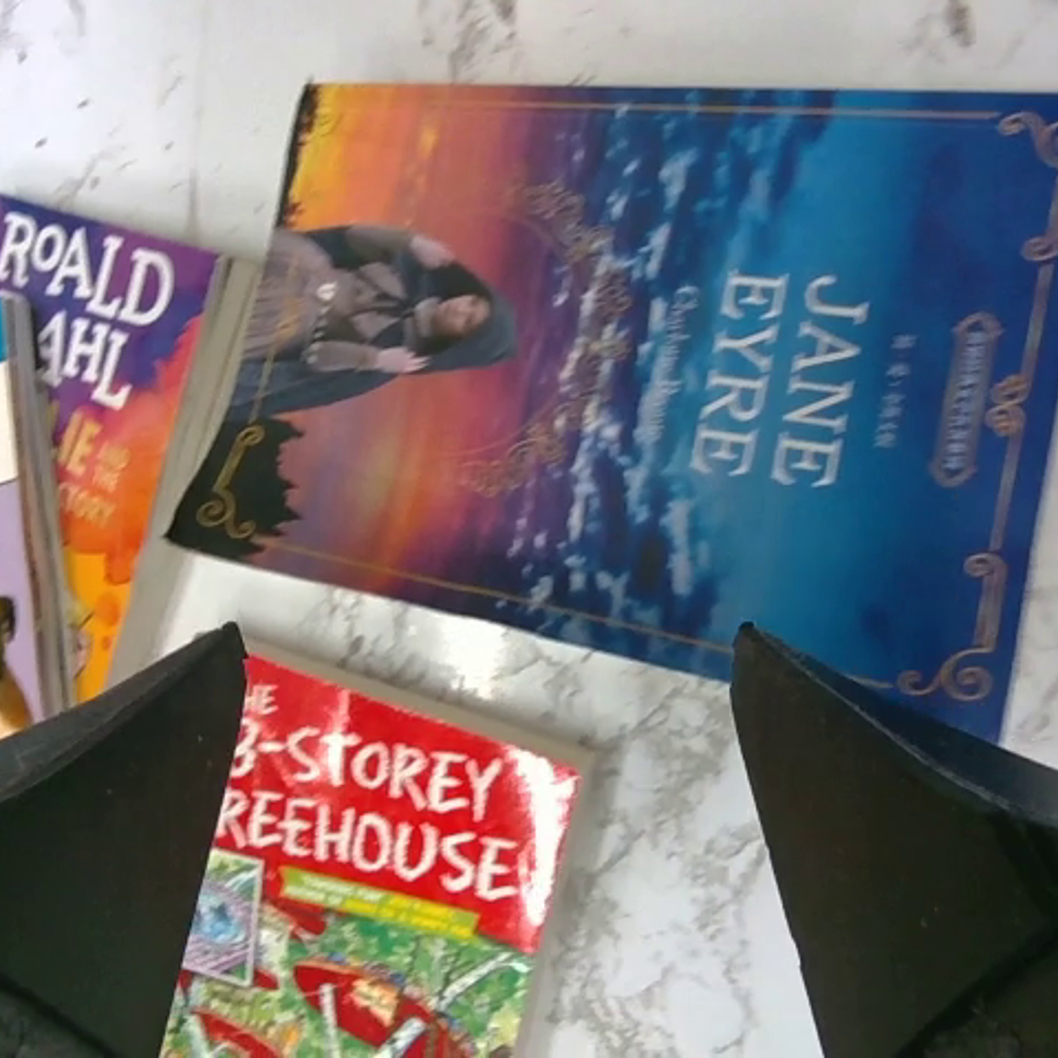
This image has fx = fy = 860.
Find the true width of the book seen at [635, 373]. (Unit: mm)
143mm.
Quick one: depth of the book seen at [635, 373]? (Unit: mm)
215mm.
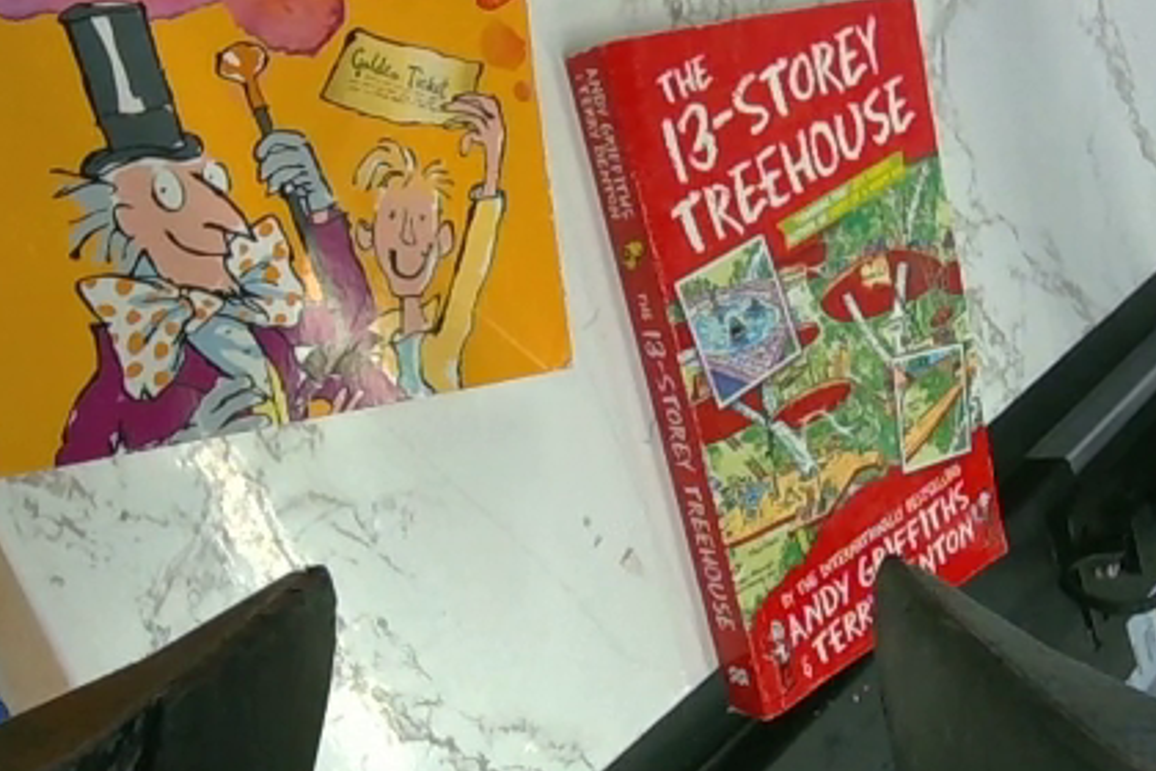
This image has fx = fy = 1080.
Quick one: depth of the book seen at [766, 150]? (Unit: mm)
312mm.
